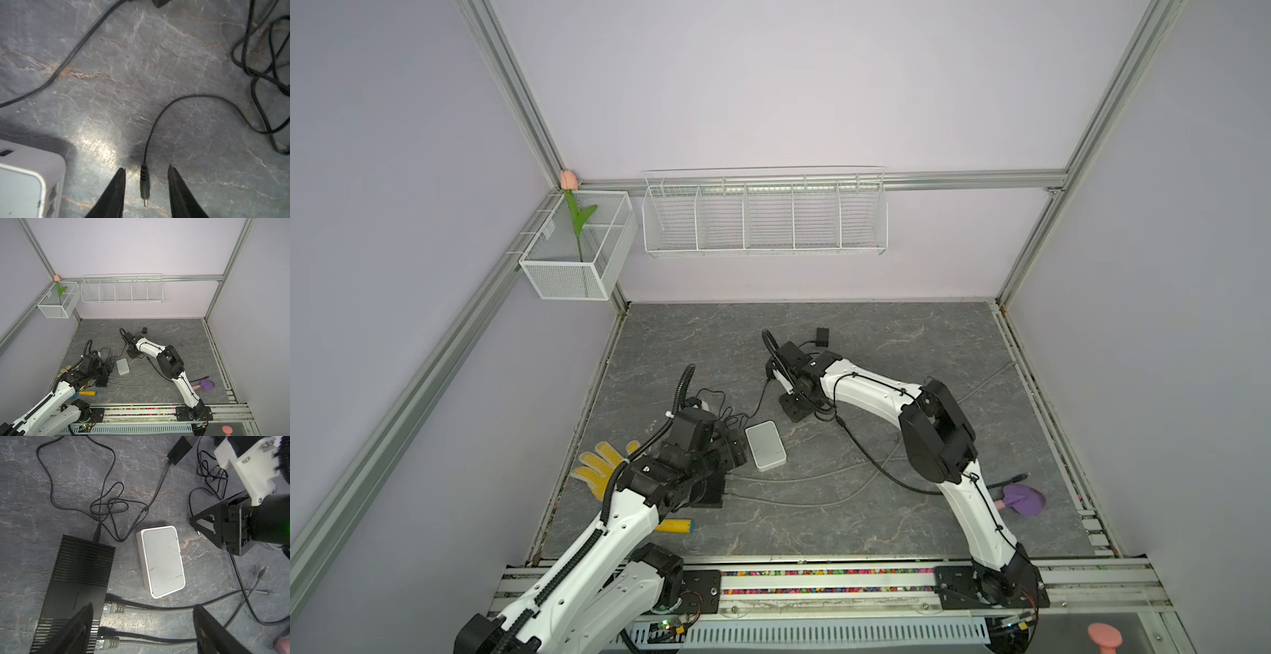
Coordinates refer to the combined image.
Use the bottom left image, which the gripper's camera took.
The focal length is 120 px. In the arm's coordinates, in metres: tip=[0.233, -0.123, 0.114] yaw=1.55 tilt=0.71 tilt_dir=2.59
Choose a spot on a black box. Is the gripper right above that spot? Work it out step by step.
Black box: pixel (79, 579)
Going straight down, the gripper lands at: (110, 587)
Error right in the picture ≈ -0.043 m
Error up in the picture ≈ 0.017 m
Picture right, in the arm's axes = (cos(yaw), sin(yaw)) = (cos(1.55), sin(1.55)) = (0.021, 1.000)
Picture up, in the arm's axes = (-sin(yaw), cos(yaw)) = (-1.000, 0.021)
Move = error right · picture right + error up · picture up = -0.043 · (0.021, 1.000) + 0.017 · (-1.000, 0.021) = (-0.018, -0.043) m
Target = tip + move = (0.233, -0.123) + (-0.018, -0.043) = (0.215, -0.166) m
Distance to move = √((-0.018)² + (-0.043)²) = 0.047 m
Lined up (within 0.02 m)? 0.047 ≥ 0.02, so no
